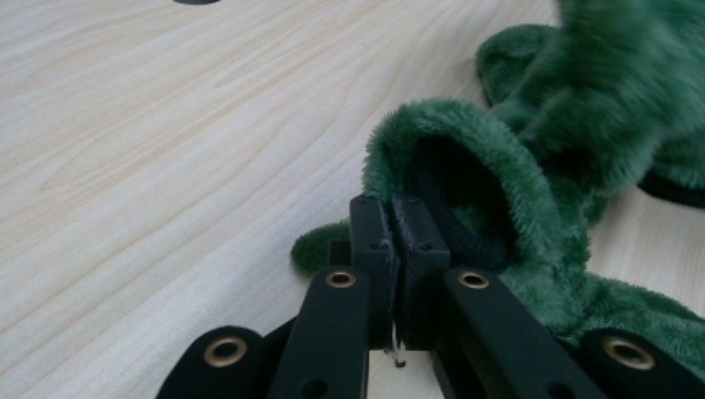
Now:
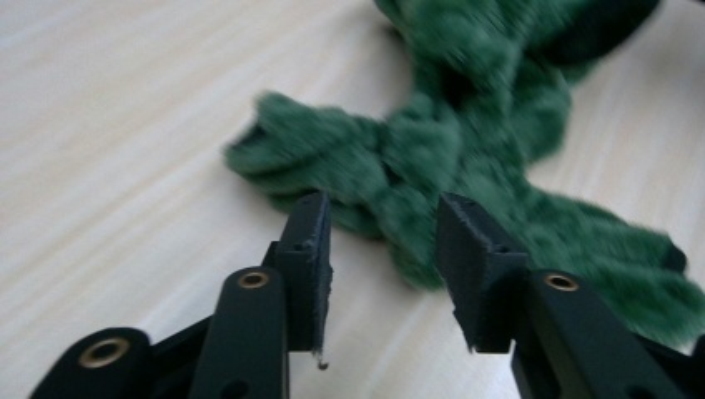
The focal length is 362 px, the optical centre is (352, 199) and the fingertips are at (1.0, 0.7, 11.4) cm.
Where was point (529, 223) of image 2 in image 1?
[587, 315]
